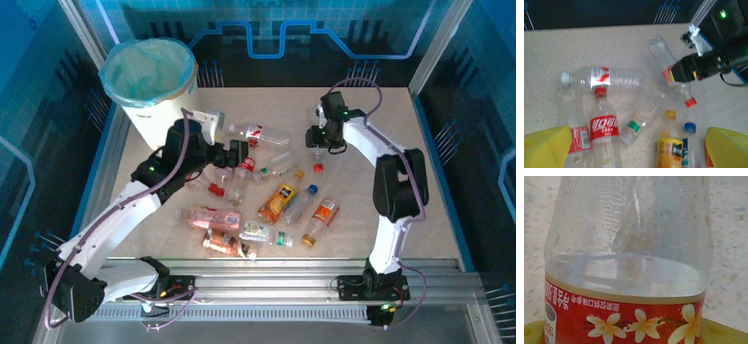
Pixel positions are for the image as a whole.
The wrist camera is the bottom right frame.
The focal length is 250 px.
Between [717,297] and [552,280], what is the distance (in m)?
0.120

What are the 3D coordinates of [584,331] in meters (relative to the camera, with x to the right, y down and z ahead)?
(-0.014, 0.019, 0.065)

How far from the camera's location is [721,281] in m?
0.161

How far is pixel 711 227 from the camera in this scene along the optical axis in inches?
6.19

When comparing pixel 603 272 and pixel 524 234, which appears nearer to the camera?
pixel 603 272

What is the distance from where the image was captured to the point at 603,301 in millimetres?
63

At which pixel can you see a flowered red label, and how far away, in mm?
(623,342), 64 mm

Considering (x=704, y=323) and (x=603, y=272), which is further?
(x=704, y=323)

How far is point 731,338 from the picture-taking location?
0.078 metres

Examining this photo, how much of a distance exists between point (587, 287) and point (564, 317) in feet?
0.036

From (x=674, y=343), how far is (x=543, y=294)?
0.130 meters

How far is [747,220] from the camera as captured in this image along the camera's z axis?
155 millimetres

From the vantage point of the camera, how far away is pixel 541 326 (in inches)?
3.22

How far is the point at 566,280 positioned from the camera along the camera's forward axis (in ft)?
0.221

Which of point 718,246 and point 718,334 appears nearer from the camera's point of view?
point 718,334

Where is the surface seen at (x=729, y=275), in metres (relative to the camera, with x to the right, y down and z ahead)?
(0.058, 0.010, 0.160)

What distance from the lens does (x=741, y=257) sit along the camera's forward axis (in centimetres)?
15.8

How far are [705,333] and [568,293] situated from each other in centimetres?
4.5
